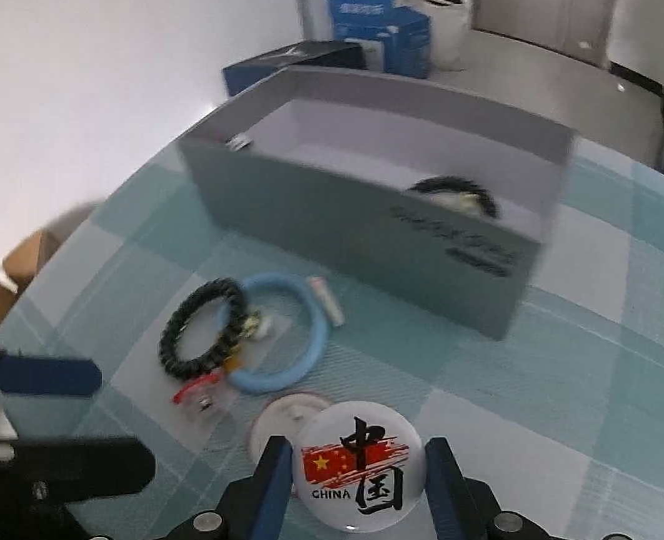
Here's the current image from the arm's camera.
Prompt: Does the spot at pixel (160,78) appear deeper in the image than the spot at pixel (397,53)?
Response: no

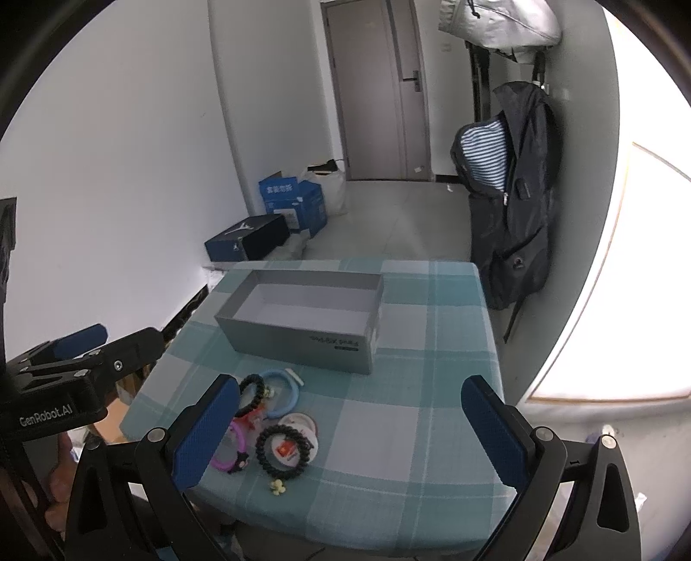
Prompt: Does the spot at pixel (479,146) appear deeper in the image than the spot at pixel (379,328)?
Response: yes

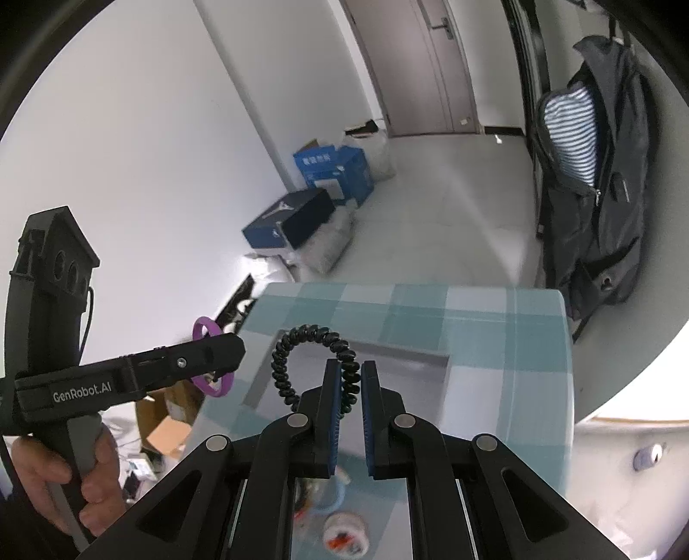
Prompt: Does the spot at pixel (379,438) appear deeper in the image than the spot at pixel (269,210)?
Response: no

